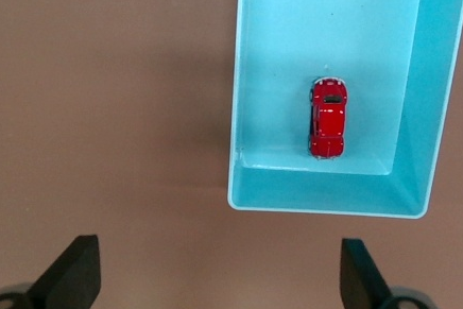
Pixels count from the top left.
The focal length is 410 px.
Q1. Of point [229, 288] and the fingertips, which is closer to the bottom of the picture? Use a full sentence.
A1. Point [229, 288] is nearer the bottom of the picture than the fingertips.

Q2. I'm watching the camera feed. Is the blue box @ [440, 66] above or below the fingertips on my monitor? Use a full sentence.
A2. The blue box @ [440, 66] appears above the fingertips in the picture.

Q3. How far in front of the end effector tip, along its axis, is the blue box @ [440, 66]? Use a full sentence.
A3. The fingertips would draw level with the blue box @ [440, 66] after a forward move of 317 millimeters.

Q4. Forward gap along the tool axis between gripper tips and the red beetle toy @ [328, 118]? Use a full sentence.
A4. For the fingertips to be even with the red beetle toy @ [328, 118], the arm must advance 364 millimeters.

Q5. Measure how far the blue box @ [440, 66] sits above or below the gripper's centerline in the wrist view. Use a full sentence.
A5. In the end effector frame, the vertical misalignment between the approach axis and the blue box @ [440, 66] is 61 millimeters up.

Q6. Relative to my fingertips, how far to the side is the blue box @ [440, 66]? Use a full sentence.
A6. The arm's lateral step to align the jaws with the blue box @ [440, 66] is 233 millimeters to the right.

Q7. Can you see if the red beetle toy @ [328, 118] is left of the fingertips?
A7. no

